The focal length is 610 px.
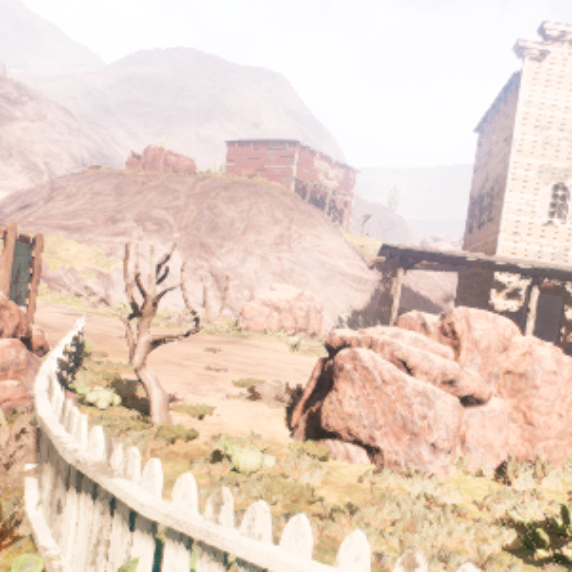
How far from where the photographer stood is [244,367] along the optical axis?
14589 mm

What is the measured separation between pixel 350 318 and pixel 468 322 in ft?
76.8

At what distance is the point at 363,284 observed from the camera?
36529 mm

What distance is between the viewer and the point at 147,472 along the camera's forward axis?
3289mm

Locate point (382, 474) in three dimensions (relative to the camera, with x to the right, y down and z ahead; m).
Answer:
(1.08, 2.08, 6.50)

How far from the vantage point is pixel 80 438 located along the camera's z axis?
401cm

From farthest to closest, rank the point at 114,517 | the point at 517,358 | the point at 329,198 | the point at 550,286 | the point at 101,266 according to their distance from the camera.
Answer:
1. the point at 329,198
2. the point at 101,266
3. the point at 550,286
4. the point at 517,358
5. the point at 114,517

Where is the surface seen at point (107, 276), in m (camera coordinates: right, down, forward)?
(-7.73, -0.33, 28.94)

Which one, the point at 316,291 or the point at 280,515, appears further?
the point at 316,291

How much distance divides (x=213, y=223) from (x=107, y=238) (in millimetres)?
5568

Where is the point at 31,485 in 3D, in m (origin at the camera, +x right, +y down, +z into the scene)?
(-2.02, 1.64, 5.27)

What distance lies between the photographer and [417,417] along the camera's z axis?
6.99 m

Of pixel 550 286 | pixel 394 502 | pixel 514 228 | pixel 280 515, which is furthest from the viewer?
pixel 514 228

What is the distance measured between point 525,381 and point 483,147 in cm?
2240

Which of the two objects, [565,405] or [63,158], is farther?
[63,158]

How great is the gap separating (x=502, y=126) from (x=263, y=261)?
14926 millimetres

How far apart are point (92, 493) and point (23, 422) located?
275 centimetres

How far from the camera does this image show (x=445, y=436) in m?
6.90

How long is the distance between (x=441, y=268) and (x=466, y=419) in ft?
69.2

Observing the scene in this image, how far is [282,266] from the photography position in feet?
112

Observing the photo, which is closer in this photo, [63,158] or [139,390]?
[139,390]

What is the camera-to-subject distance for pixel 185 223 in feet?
114

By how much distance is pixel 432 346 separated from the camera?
315 inches
